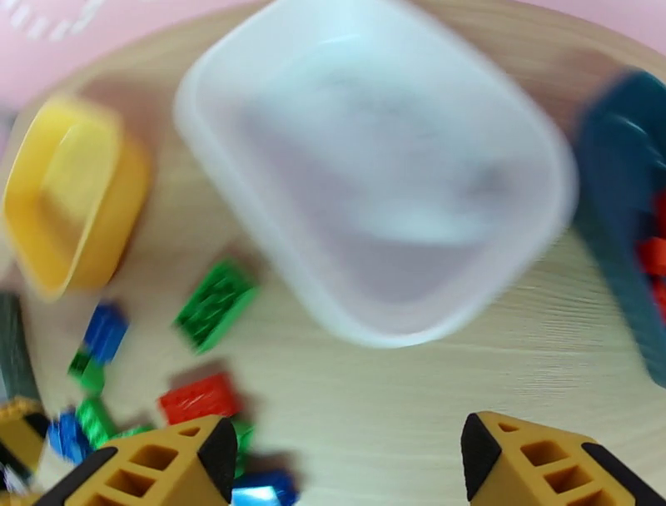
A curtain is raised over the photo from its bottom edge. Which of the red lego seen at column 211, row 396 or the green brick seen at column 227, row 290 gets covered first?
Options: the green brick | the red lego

the red lego

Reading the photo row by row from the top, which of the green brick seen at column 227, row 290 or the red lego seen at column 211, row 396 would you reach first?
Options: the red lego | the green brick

the green brick

